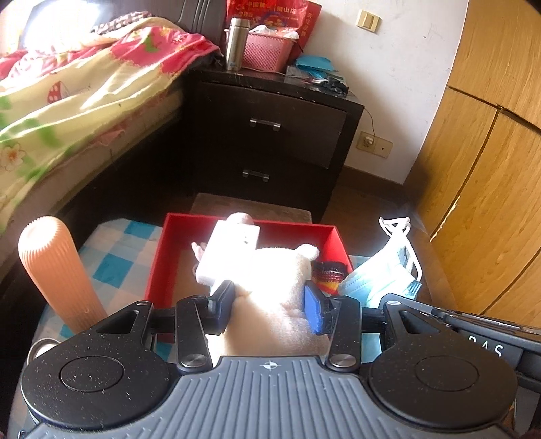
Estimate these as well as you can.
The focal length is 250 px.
The spot at <104, 47> and the spot at <380, 146> differ in depth, and the closer of them is the spot at <104, 47>.
Between the spot at <354, 322> and the spot at <137, 139>, the one lying at greater depth is the spot at <137, 139>.
The spot at <171, 188> is at a depth of 78.9 centimeters.
From where the picture was taken, the spot at <305, 339> is about 11.4 centimeters away.
In the real scene, the spot at <116, 275> and the spot at <305, 339> are separated by 33.5 centimeters, point to point.
The distance between the camera and the spot at <116, 275> comes out to 33.3 centimeters.
The straight-line distance between the spot at <171, 188> and the spot at <380, 146> is 92.1 centimeters.
